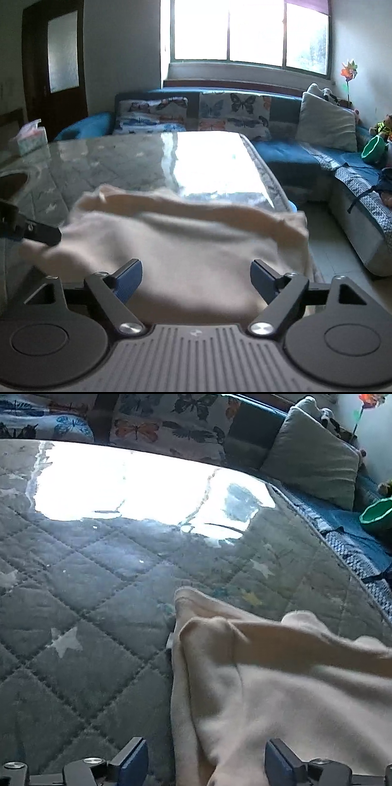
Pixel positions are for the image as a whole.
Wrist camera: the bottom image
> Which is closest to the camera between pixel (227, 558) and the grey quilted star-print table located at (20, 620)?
The nearer one is the grey quilted star-print table located at (20, 620).
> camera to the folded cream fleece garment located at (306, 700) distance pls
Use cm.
It's 20.3 cm away.
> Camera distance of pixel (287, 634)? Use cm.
It's 24.2 cm away.
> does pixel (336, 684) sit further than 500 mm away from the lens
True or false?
false
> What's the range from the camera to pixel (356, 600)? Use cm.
Roughly 38.6 cm.
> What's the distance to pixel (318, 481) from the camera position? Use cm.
Maybe 195.8 cm.
